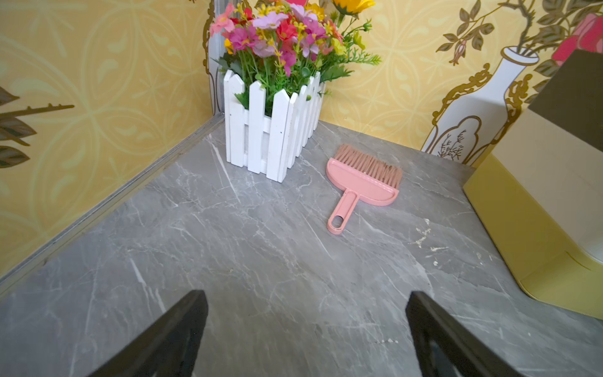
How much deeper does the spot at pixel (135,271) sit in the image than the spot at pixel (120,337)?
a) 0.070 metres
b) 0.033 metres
b
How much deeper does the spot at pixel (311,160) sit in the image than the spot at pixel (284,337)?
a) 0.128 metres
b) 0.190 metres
b
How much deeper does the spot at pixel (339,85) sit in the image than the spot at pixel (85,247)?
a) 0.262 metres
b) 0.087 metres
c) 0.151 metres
a
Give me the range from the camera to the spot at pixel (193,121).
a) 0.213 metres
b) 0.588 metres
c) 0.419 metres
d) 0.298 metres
c
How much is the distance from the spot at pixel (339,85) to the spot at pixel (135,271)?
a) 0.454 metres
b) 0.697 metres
a
